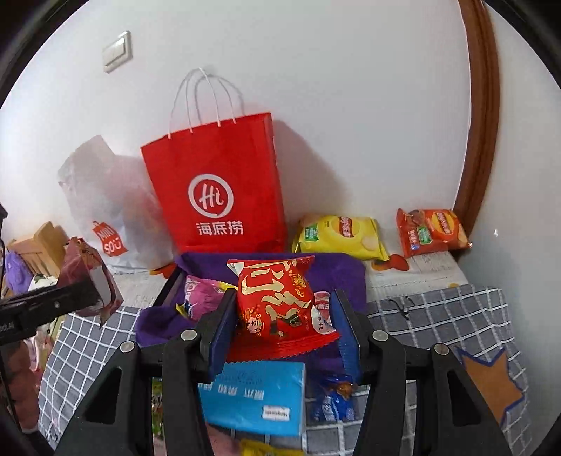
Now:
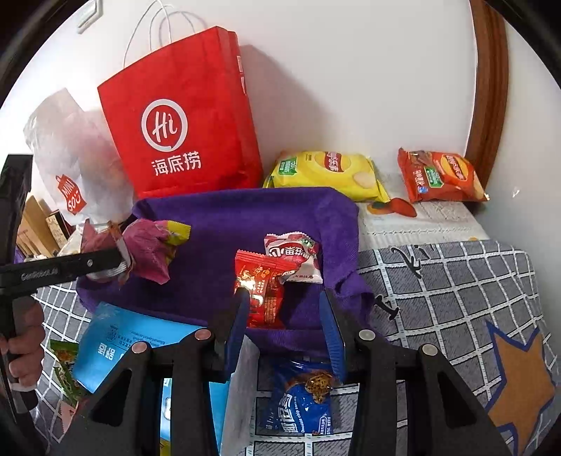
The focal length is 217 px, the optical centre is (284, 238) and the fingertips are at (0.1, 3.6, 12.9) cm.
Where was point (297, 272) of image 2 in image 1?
[326, 321]
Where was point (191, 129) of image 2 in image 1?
[236, 203]
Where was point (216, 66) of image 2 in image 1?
[260, 152]
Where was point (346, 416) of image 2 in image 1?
[361, 409]
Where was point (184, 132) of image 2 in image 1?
[229, 204]
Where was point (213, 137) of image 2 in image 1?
[255, 211]
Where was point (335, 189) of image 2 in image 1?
[348, 254]
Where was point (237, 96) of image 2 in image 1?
[274, 176]
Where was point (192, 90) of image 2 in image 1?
[238, 170]
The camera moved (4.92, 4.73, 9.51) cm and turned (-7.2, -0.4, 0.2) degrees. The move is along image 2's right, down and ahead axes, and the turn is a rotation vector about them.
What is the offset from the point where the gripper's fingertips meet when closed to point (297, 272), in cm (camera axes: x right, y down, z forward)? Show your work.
Match in image 1: (326, 321)
Lens distortion: too large to triangulate
Depth by eye ~ 19.8 cm
Right of the camera = (x - centre x) * depth / focal length = (297 - 284) * 19.8 / 217 = 1.2 cm
Down from the camera = (y - centre y) * depth / focal length = (272 - 238) * 19.8 / 217 = 3.1 cm
Offset = (right, down, depth) - fingertips = (1.2, 3.1, 19.8) - (0.1, 3.6, 12.9) = (1.1, -0.5, 6.9) cm
Would the fingertips close on that exact spot? no
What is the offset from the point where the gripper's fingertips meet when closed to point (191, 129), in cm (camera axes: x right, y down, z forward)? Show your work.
Match in image 1: (236, 203)
Lens distortion: too large to triangulate
Depth by eye ~ 24.9 cm
Right of the camera ~ -12.7 cm
Down from the camera ~ -14.9 cm
Offset = (right, down, depth) - fingertips = (-12.7, -14.9, 24.9) - (0.1, 3.6, 12.9) = (-12.8, -18.5, 12.0) cm
Would the fingertips close on that exact spot? no
